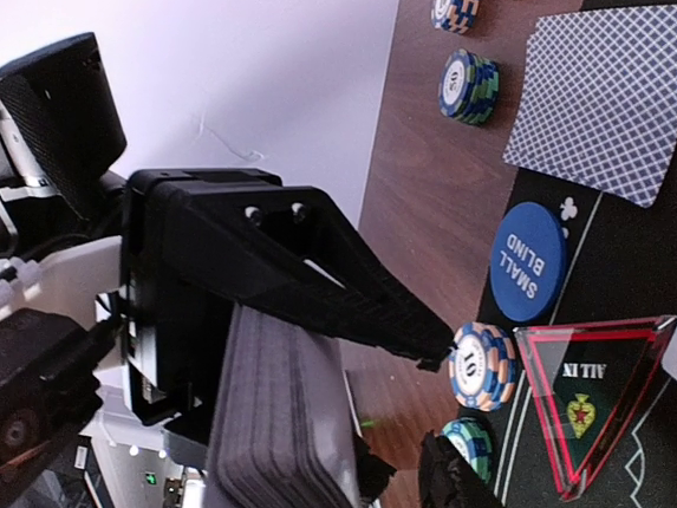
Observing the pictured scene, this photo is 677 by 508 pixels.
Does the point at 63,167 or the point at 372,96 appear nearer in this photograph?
the point at 63,167

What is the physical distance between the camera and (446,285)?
23.5 centimetres

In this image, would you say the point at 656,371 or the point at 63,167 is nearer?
the point at 656,371

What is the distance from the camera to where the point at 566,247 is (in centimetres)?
13.0

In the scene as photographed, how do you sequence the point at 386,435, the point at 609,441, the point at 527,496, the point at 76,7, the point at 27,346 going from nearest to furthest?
the point at 27,346 < the point at 609,441 < the point at 527,496 < the point at 386,435 < the point at 76,7

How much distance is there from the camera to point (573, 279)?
12.5cm

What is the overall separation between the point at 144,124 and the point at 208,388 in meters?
0.42

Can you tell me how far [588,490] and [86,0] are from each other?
0.63m

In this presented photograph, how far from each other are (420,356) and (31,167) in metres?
0.17

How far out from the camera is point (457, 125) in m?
0.23

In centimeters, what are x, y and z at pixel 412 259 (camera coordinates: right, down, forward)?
(5.5, 0.4, 29.2)

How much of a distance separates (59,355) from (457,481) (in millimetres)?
94

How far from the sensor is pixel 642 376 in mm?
87

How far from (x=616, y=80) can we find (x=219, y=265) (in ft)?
0.45

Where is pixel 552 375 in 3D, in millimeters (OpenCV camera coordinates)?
(74, 43, 121)

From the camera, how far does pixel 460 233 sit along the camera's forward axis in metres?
0.22

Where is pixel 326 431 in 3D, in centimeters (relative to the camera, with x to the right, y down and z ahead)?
(-0.2, 3.2, 6.8)

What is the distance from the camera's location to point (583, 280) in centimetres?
12.0

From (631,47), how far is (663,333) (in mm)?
88

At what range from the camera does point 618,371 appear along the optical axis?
0.315ft

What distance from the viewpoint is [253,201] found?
115mm

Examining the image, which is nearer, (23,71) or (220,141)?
(23,71)

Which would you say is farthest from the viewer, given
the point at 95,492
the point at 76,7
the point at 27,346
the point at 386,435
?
the point at 95,492
